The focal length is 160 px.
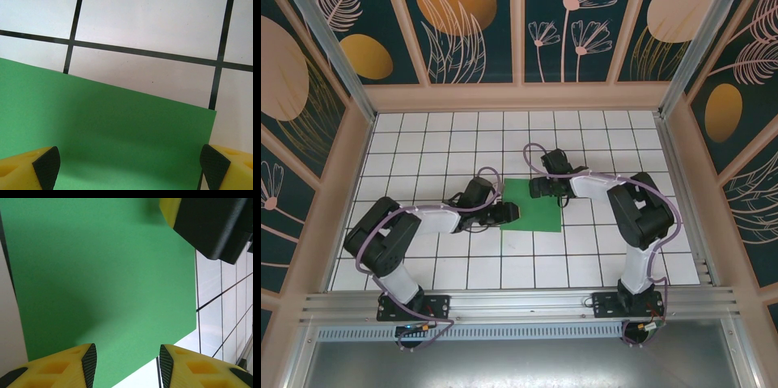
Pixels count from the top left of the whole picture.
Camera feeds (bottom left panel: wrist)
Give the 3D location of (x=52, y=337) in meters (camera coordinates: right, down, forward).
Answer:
(-0.042, 0.025, 0.089)

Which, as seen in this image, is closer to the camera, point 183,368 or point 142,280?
point 183,368

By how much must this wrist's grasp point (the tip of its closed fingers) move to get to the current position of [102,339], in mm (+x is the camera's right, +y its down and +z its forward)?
(-18, -1, 18)

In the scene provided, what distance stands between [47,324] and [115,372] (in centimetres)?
6.7

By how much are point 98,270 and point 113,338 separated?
52 millimetres

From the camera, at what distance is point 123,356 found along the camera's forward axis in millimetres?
127

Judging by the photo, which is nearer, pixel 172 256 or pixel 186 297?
pixel 172 256

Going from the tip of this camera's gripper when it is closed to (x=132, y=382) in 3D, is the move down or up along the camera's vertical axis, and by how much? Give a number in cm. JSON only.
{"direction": "down", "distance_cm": 4.3}

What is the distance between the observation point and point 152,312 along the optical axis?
14.8 cm

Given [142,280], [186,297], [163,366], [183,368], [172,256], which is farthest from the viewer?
[186,297]

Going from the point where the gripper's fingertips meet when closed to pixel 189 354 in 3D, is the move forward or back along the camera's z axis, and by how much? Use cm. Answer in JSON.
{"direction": "back", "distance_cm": 1.9}

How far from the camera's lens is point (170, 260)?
162mm

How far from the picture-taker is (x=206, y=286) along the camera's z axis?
9.24 inches

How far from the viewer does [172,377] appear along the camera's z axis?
0.071m

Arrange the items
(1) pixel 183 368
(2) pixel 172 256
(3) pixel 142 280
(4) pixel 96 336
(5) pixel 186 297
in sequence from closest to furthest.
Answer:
(1) pixel 183 368
(4) pixel 96 336
(3) pixel 142 280
(2) pixel 172 256
(5) pixel 186 297

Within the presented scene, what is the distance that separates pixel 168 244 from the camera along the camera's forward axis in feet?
0.521

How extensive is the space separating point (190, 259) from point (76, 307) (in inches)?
6.06

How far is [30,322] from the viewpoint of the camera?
8.1 centimetres

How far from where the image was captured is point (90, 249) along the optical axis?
10.2 centimetres

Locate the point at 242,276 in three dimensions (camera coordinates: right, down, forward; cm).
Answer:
(28.8, -4.4, 38.2)

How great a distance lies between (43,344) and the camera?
86 mm

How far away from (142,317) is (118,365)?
0.144 ft

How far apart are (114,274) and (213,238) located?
0.069 m

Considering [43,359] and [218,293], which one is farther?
[218,293]

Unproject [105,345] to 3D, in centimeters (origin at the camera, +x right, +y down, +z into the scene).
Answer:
(-1.5, 3.7, 11.4)

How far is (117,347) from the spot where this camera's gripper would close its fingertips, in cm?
3.0

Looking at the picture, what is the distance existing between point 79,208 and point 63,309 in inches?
2.45
